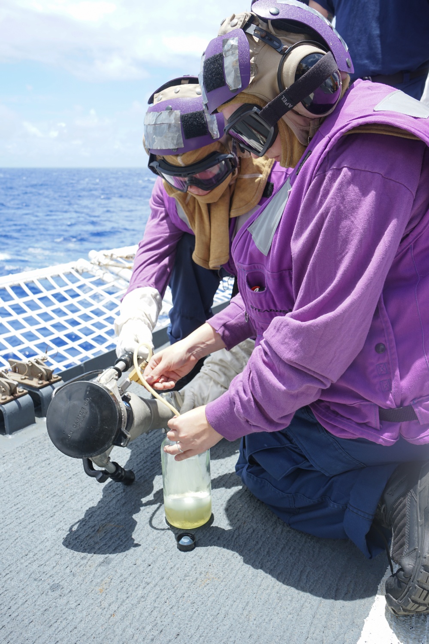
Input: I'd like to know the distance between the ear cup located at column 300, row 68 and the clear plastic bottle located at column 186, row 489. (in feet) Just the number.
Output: 2.8
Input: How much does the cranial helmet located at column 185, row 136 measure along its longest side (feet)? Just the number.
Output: 0.8
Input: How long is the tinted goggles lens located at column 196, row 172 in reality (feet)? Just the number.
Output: 0.6
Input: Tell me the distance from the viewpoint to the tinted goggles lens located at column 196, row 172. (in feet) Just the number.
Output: 5.6
